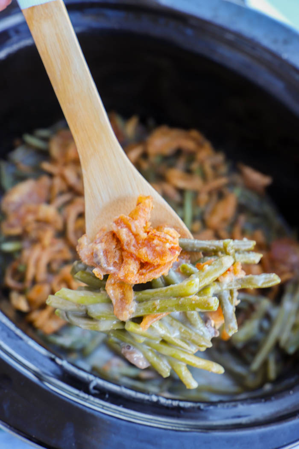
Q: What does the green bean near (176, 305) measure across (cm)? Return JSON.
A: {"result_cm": 0.7}
